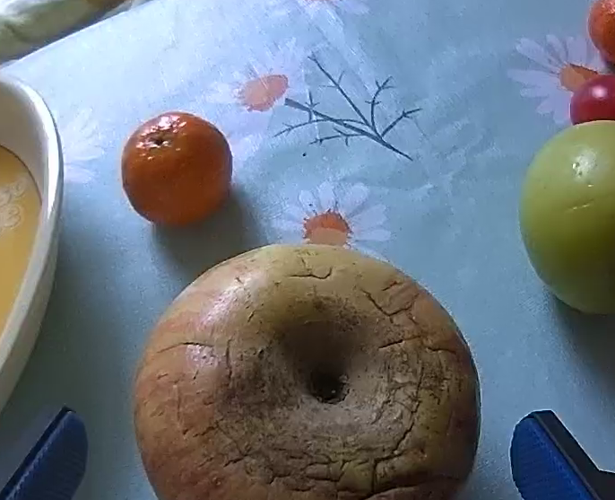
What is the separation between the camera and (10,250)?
0.593 feet

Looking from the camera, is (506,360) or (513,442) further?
(506,360)

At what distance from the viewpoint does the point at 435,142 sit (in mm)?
193

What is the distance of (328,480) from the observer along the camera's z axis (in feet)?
0.273

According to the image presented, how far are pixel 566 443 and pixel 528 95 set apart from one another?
0.151 meters

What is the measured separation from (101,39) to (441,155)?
0.182 meters

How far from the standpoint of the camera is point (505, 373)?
0.147 metres

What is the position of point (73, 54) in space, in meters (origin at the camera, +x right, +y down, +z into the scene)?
(-0.119, -0.100, 0.253)

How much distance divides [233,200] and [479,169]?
86 millimetres

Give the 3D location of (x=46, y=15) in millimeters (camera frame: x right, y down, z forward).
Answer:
(-313, -283, 570)

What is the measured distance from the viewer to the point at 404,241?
17.3cm

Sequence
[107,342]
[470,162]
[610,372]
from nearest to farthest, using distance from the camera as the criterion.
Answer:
[610,372] < [107,342] < [470,162]

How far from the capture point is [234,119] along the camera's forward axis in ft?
0.689

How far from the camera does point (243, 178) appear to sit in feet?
0.636

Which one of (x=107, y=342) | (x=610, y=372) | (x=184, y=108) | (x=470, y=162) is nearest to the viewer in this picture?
(x=610, y=372)

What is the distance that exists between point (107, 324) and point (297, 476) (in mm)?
107

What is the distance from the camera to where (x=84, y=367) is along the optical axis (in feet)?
0.531

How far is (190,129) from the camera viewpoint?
16.9 cm

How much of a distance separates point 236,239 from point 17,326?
0.251 ft

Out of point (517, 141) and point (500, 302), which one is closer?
point (500, 302)

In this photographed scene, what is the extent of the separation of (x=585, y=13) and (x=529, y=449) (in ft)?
0.729

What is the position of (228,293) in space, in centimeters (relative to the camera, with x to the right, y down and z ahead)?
(-1.5, 0.8, 10.2)

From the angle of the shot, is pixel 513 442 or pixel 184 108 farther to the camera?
pixel 184 108
